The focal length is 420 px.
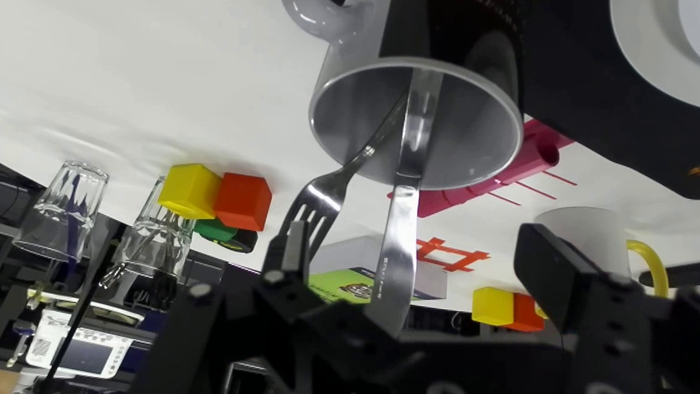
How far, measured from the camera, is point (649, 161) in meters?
0.331

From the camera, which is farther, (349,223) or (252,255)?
(252,255)

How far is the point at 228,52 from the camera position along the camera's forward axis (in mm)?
300

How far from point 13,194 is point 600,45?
12.113 feet

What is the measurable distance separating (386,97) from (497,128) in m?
0.057

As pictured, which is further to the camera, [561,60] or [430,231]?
[430,231]

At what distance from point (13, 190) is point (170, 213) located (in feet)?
10.677

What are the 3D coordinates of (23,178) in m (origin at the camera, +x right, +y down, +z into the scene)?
(-2.286, -0.130, 2.822)

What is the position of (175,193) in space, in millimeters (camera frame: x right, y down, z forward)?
(-199, -5, 467)

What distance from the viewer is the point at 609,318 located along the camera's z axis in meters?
0.096

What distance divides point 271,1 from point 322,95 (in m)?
0.123

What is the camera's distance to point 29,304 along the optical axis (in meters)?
1.554

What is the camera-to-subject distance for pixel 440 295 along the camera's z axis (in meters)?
0.662

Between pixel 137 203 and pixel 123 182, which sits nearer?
pixel 123 182

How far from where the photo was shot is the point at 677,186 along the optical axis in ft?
1.171

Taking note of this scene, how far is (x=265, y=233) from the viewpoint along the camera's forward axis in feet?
2.159

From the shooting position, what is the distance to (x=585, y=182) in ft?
1.232

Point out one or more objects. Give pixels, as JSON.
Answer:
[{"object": "slender silver metal knife", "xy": [399, 232]}, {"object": "silver metal fork", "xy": [324, 191]}]
